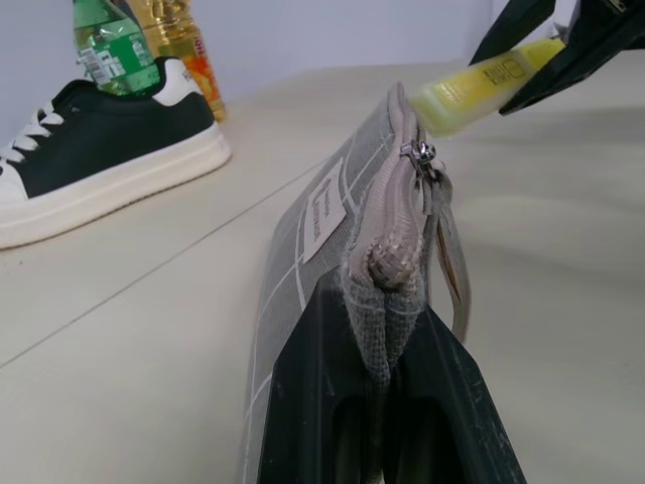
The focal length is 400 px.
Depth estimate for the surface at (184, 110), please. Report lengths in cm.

Approximately 38.2 cm

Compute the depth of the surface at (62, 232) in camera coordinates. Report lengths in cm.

Approximately 35.1 cm

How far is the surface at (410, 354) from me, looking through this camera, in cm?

Approximately 6.2 cm

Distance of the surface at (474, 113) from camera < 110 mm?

No

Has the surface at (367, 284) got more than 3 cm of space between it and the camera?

Yes

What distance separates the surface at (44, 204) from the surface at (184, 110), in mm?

Approximately 147 mm

